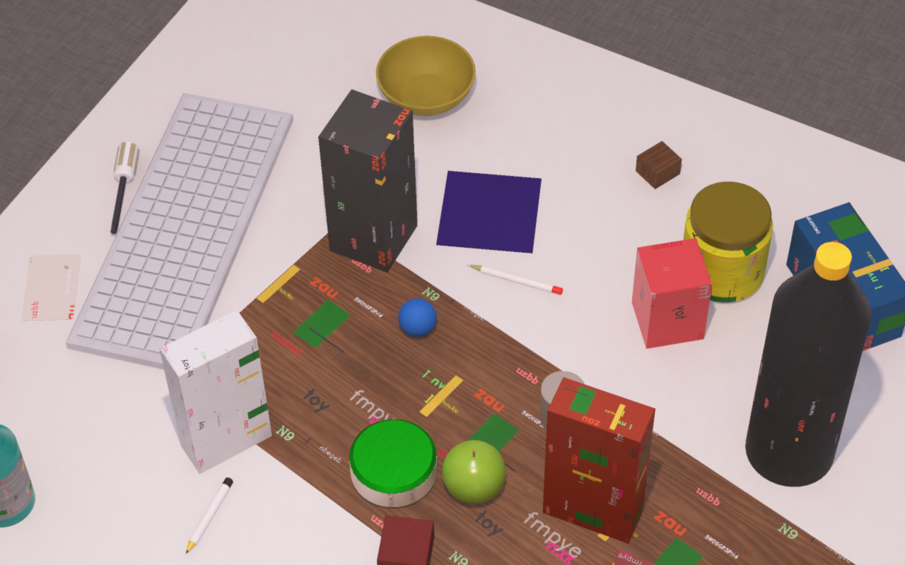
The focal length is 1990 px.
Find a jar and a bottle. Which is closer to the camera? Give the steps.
Jar: at (731, 237), depth ≈ 199.7 cm
Bottle: at (807, 370), depth ≈ 178.3 cm
Comparison: 178.3 < 199.7
Closer to the camera: bottle
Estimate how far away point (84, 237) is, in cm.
213.9
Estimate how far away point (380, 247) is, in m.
2.073
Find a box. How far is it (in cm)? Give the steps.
Pixel: (217, 390)
Endpoints: (171, 402), (263, 381)
Apparent span = √((263 - 171)² + (402 - 381)²) = 94 px
Actual span ≈ 8.9 cm
Distance from the camera = focal length · actual span / apparent span = 1990 · 8.9 / 94 = 188.4 cm
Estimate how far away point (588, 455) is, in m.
1.811
